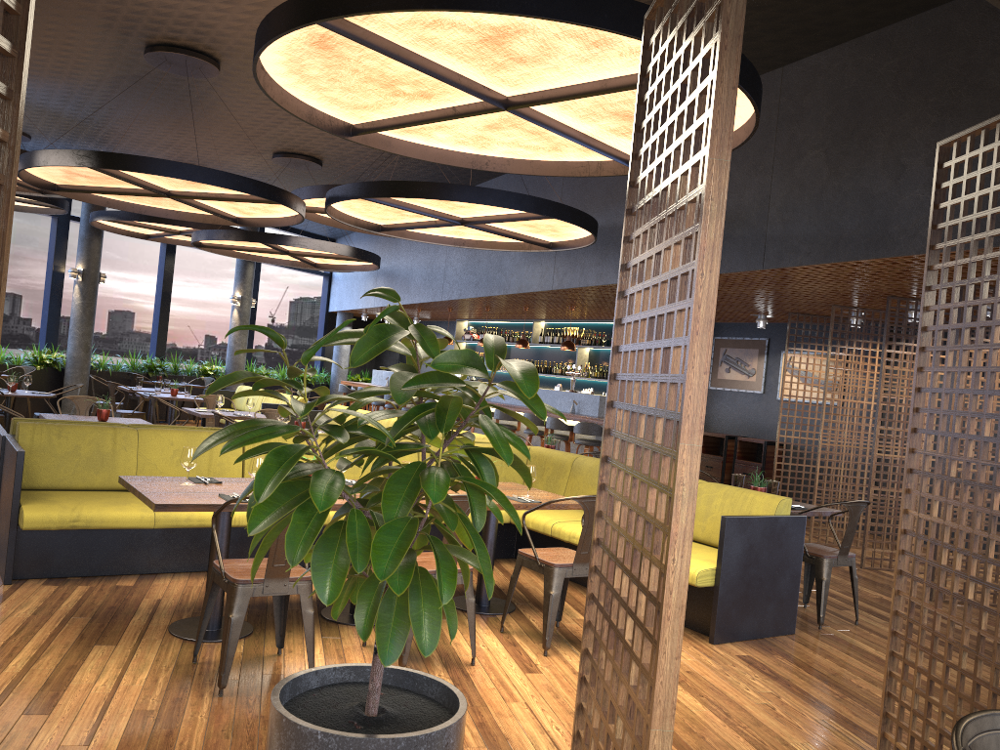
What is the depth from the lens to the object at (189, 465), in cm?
478.3
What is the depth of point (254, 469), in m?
4.607
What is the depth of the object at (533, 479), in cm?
567.6
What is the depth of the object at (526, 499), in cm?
550.8
